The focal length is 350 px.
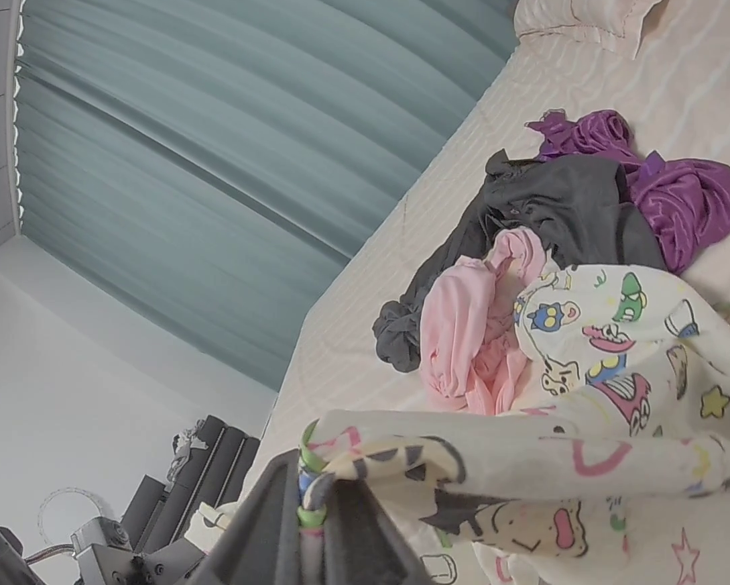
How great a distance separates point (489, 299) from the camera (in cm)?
43.6

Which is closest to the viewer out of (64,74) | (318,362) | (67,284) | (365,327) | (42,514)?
(365,327)

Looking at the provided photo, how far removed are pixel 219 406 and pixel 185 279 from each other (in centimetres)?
107.9

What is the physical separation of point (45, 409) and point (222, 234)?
6.764ft

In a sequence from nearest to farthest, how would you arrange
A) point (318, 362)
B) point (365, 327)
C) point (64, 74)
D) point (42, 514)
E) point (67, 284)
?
point (365, 327)
point (318, 362)
point (64, 74)
point (42, 514)
point (67, 284)

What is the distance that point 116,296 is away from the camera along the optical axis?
2.470m

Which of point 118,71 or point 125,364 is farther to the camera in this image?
point 125,364

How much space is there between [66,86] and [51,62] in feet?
0.640

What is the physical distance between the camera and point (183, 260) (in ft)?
6.985

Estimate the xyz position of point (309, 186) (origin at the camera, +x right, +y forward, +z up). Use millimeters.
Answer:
(-274, 1701, 536)

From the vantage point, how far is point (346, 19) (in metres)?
1.196

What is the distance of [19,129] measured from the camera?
1.538 metres

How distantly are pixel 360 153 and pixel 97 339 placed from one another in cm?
240.5

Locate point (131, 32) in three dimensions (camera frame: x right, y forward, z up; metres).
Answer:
(-1.113, 1.204, 1.311)

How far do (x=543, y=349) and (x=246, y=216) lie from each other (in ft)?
5.957

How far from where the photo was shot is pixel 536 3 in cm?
71.1

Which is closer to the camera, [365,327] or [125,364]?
[365,327]

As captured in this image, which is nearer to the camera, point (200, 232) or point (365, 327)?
point (365, 327)

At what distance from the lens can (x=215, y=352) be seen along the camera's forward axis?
2.711 metres

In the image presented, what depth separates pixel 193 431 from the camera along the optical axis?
243.3cm

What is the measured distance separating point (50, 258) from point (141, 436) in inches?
69.25

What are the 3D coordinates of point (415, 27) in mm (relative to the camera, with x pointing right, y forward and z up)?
(245, 1203, 1066)

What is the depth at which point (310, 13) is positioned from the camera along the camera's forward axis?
3.881 ft
